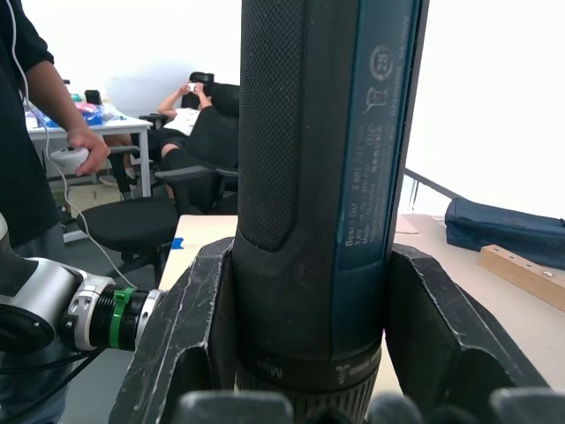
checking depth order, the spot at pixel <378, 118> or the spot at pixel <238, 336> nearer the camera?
The spot at pixel <378, 118> is closer.

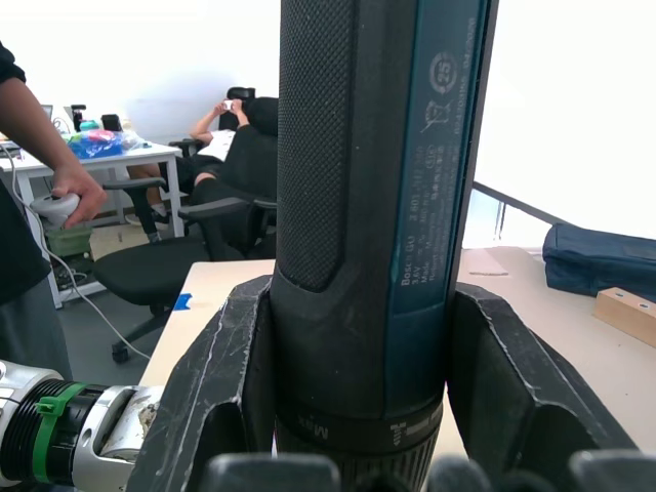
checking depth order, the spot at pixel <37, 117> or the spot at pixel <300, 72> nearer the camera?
The spot at pixel <300, 72> is closer.

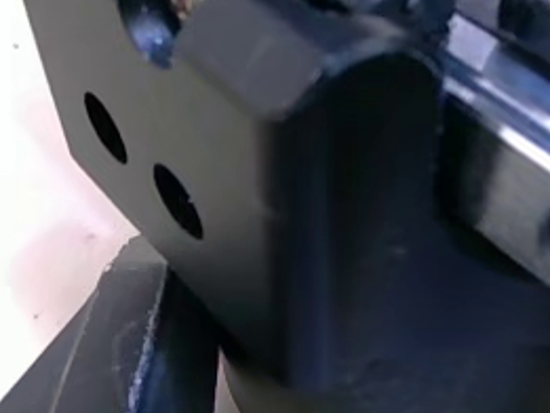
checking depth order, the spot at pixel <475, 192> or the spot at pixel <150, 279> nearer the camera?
The spot at pixel <475, 192> is closer.

